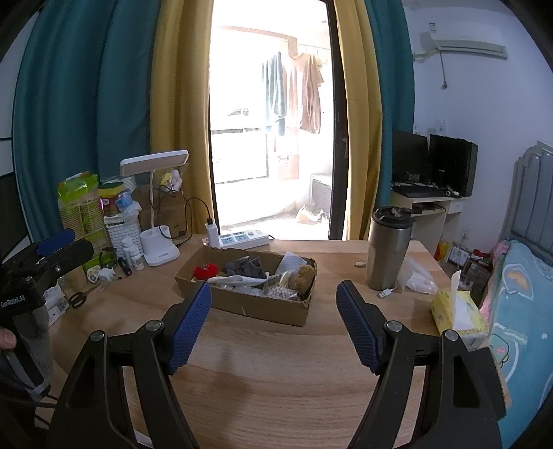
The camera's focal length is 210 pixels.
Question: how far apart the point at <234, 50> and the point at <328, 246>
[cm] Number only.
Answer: 186.9

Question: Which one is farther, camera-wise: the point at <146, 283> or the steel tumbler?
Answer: point at <146, 283>

